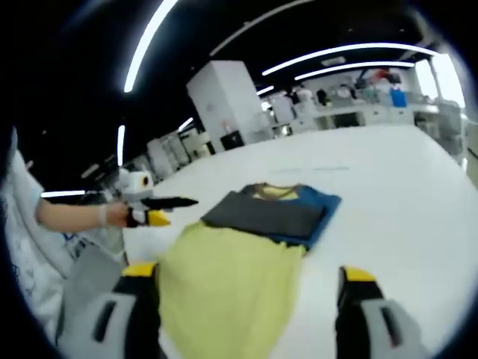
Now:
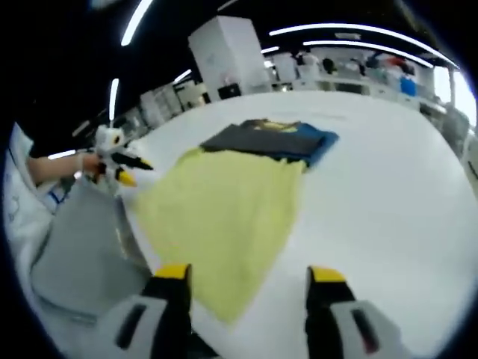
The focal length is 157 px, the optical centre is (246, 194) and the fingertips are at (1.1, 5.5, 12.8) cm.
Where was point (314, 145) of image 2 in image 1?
[314, 222]
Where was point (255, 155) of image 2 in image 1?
[255, 236]
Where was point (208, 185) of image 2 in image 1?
[209, 272]
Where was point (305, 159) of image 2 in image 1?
[304, 243]
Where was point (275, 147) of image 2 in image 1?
[273, 228]
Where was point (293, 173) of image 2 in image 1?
[293, 260]
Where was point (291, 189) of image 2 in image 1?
[290, 281]
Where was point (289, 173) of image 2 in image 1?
[288, 261]
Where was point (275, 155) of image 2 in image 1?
[275, 236]
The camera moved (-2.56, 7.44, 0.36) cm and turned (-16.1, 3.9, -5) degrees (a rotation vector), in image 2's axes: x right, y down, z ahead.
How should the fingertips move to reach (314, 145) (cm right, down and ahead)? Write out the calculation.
Match in image 1: (314, 222)
Lens distortion: too large to triangulate
Depth by eye ≈ 25.9 cm
Right of the camera ≈ 12.5 cm
Down from the camera ≈ -8.9 cm
Offset = (right, down, depth) − fingertips = (12.5, -8.9, 25.9) − (1.1, 5.5, 12.8) = (11.4, -14.4, 13.1) cm
Between the fingers? no
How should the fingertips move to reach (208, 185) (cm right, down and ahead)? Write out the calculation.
Match in image 1: (209, 272)
Lens distortion: too large to triangulate
Depth by eye ≈ 27.4 cm
Right of the camera ≈ -6.9 cm
Down from the camera ≈ -1.6 cm
Offset = (right, down, depth) − fingertips = (-6.9, -1.6, 27.4) − (1.1, 5.5, 12.8) = (-8.0, -7.1, 14.6) cm
Between the fingers? no
